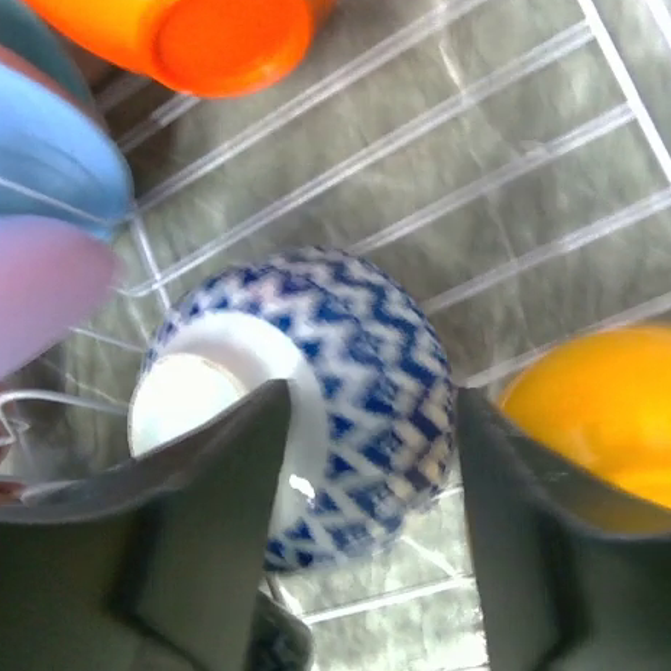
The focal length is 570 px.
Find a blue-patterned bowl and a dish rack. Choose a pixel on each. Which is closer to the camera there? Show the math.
Blue-patterned bowl: at (315, 318), depth ≈ 15.6 cm
Dish rack: at (412, 603), depth ≈ 23.0 cm
Compare the depths: 15.6 < 23.0
Answer: blue-patterned bowl
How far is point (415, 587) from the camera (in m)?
0.23
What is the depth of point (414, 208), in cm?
21.8
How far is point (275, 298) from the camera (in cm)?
15.9
